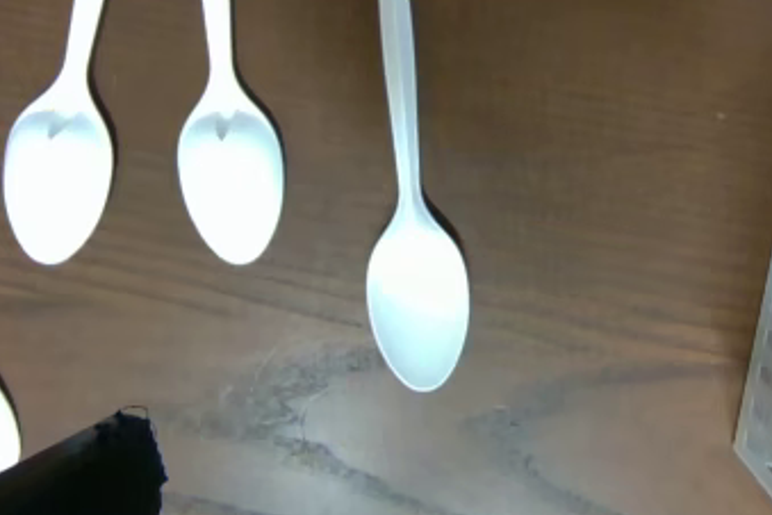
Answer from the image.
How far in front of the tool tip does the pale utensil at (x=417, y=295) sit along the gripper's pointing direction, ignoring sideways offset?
16.5 cm
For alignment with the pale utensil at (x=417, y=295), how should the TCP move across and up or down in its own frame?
Left 3.0 cm, down 8.5 cm
